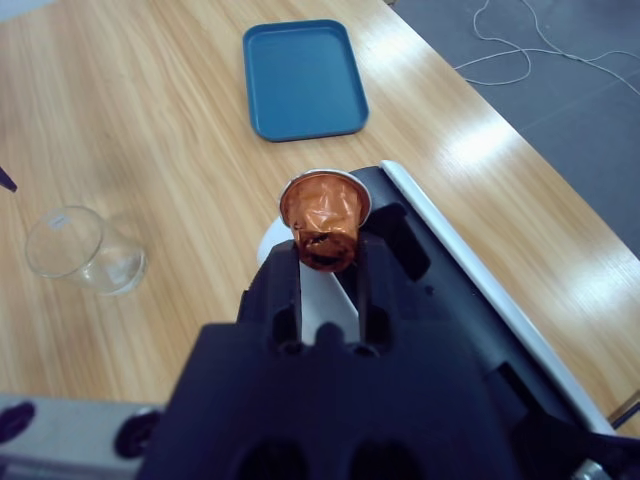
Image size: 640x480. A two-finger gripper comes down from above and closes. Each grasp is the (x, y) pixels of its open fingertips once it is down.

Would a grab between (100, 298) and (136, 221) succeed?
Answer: No

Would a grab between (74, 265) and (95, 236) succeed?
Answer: No

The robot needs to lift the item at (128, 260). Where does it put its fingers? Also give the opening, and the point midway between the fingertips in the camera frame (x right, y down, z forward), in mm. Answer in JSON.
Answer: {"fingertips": [[54, 289], [112, 215]], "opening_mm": 90, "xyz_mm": [-247, -3, 299]}

